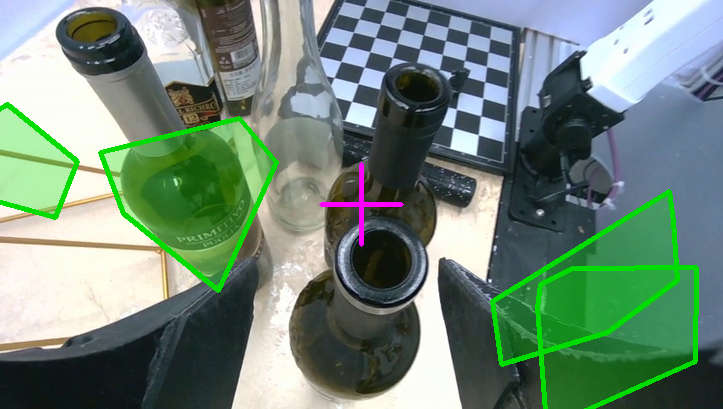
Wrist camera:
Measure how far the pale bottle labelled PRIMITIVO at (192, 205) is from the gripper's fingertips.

My estimate: 4.9 inches.

